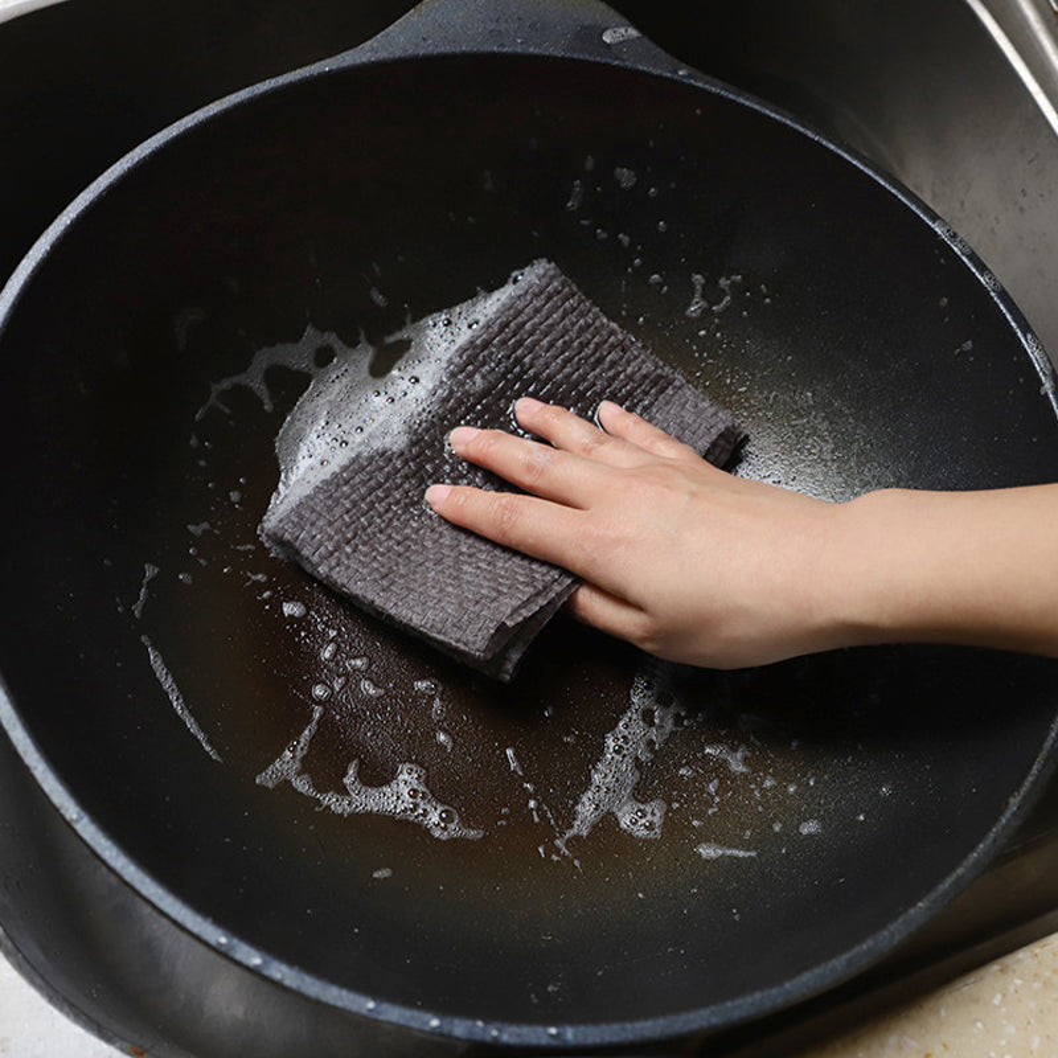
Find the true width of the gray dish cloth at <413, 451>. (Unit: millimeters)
150
